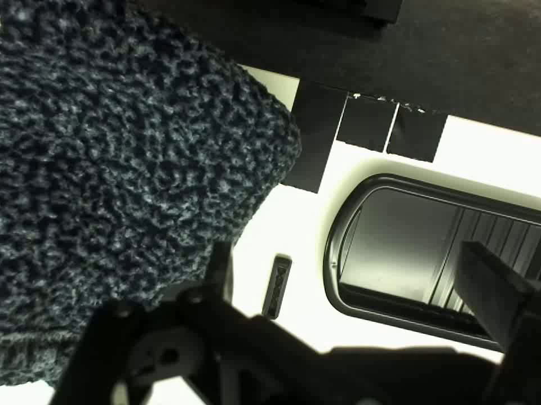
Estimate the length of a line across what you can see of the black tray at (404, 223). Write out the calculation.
Physical size ≈ 14.7 cm
Edge pixels: (436, 335), (470, 194)
Size in pixels = √((470 - 436)² + (335 - 194)²) = 145 px
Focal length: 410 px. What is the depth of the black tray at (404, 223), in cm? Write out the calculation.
Distance from the camera = focal length · physical size / size in pixels = 410 · 14.7 / 145 = 41.6 cm
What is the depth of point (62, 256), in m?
0.291
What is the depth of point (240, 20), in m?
1.120
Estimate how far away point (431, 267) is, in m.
0.417
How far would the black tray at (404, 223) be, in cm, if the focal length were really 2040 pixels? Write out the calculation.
Distance from the camera = focal length · physical size / size in pixels = 2040 · 14.7 / 145 = 206.8 cm
